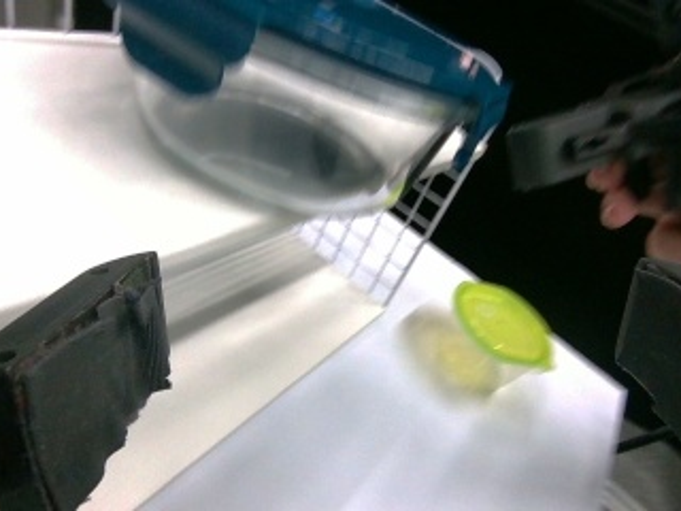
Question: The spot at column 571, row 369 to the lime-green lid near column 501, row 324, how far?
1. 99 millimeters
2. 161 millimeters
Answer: 2.

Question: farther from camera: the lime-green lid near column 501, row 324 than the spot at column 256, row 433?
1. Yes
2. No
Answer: 1.

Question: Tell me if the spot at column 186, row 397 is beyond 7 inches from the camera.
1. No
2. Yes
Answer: 2.

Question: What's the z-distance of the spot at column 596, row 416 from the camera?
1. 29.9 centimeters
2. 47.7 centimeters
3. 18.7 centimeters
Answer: 2.

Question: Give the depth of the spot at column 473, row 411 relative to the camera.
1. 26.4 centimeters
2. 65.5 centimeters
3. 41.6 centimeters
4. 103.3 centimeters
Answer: 3.

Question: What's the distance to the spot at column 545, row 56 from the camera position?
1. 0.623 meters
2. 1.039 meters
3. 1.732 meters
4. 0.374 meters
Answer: 2.

